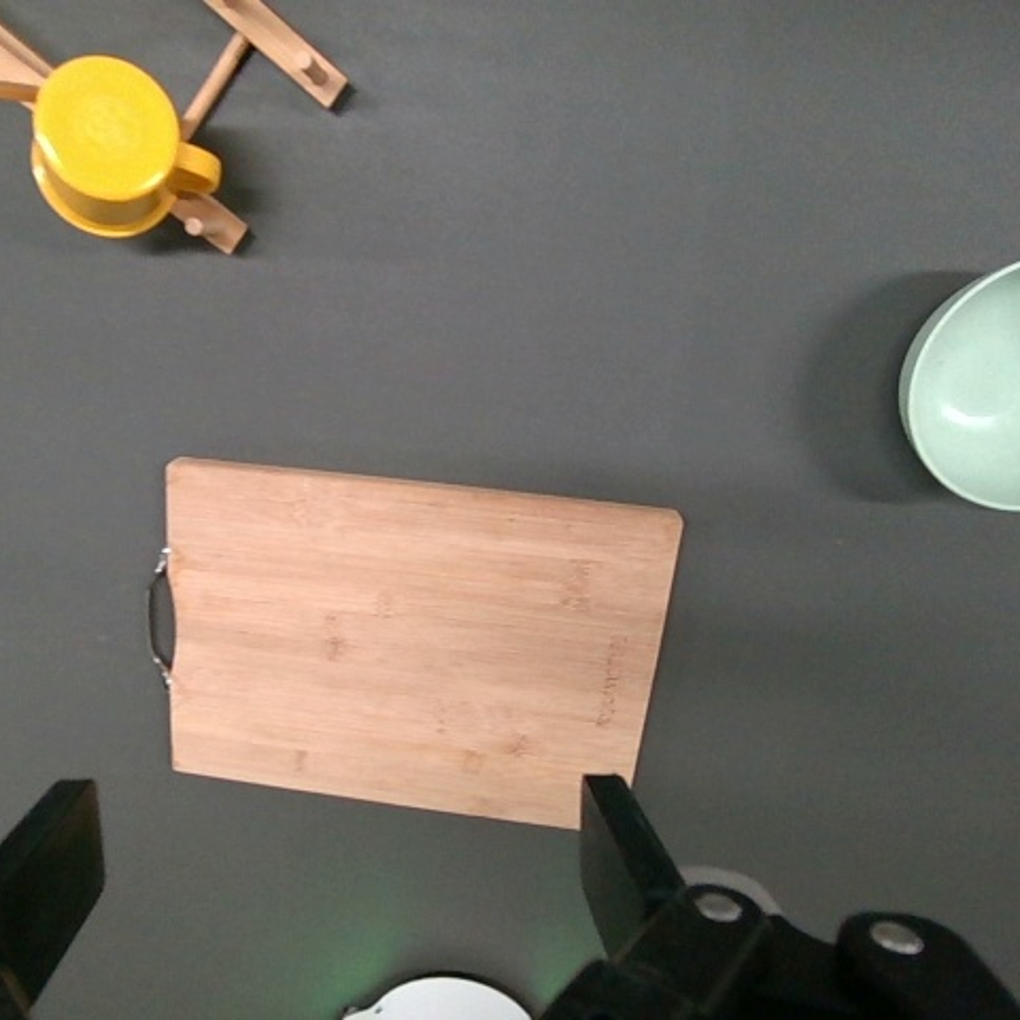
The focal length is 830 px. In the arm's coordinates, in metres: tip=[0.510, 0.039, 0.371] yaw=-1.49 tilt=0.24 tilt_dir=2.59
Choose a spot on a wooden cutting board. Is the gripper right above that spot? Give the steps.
Wooden cutting board: at (396, 642)
Spot straight below the gripper: (462, 453)
Offset right in the image ≈ -0.043 m
Offset up in the image ≈ -0.128 m
Image right, in the arm's axes = (cos(yaw), sin(yaw)) = (cos(-1.49), sin(-1.49)) = (0.081, -0.997)
Image up, in the arm's axes = (-sin(yaw), cos(yaw)) = (0.997, 0.081)
Move = offset right * image right + offset up * image up = -0.043 * (0.081, -0.997) + (-0.128) * (0.997, 0.081) = (-0.131, 0.033) m
New position = tip + move = (0.510, 0.039) + (-0.131, 0.033) = (0.379, 0.072) m
Distance to move = sqrt((-0.131)^2 + 0.033^2) = 0.135 m
Lined up (within 0.02 m)? 0.135 >= 0.02, so no
